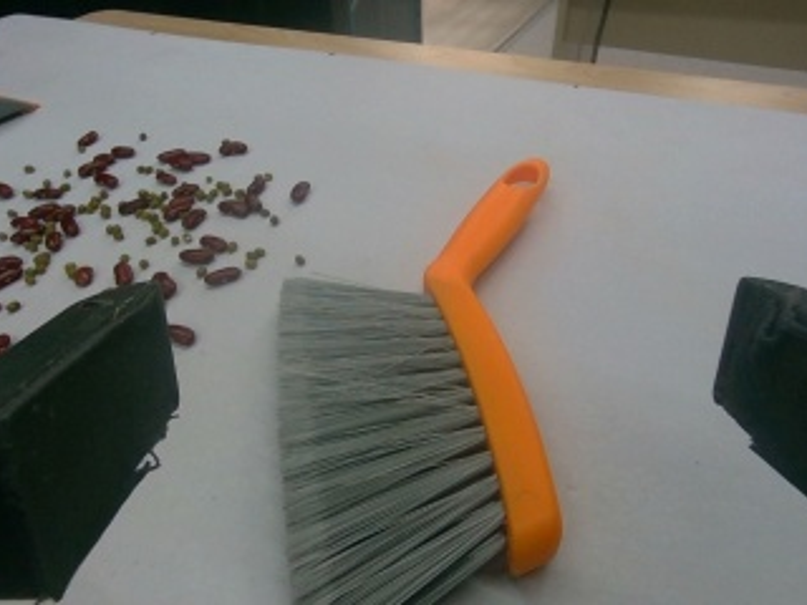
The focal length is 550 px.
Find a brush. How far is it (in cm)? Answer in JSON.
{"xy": [422, 497], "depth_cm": 15.6}
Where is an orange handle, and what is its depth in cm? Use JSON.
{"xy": [490, 228], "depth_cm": 24.1}
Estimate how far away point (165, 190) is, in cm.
30.8
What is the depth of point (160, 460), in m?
0.179
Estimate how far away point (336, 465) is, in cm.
16.4
